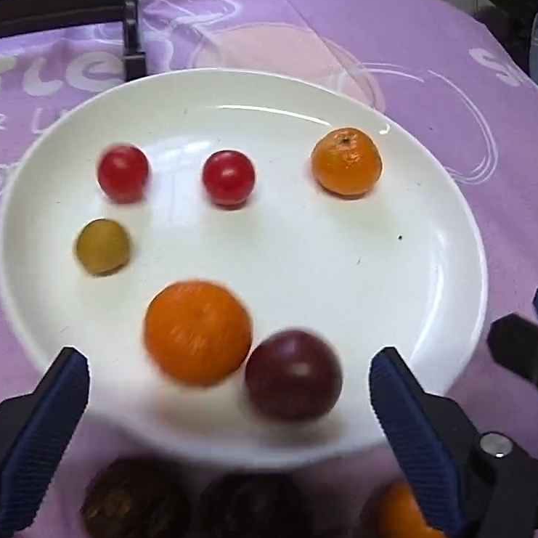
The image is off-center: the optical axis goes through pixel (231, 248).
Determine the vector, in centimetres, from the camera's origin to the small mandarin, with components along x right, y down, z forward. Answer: [6.9, -4.5, 25.1]
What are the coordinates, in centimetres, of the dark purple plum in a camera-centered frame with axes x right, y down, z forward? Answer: [2.4, 5.0, 15.9]
